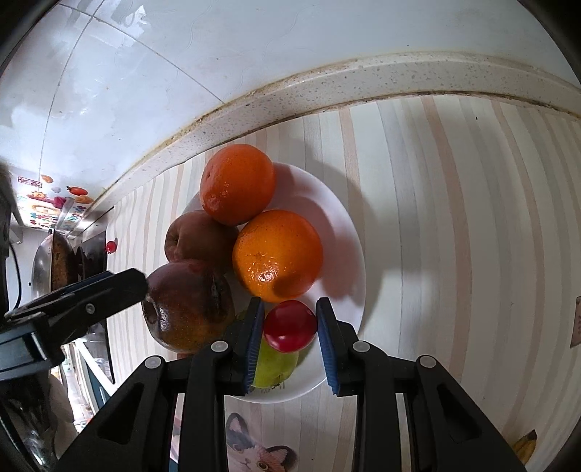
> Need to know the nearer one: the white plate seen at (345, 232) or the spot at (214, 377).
The spot at (214, 377)
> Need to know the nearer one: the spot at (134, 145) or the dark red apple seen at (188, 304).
The dark red apple seen at (188, 304)
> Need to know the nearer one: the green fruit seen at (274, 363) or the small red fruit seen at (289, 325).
The small red fruit
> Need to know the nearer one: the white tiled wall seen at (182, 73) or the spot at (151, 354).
The white tiled wall seen at (182, 73)
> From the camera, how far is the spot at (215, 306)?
~12.7 centimetres
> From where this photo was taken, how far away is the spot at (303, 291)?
~14.4 centimetres
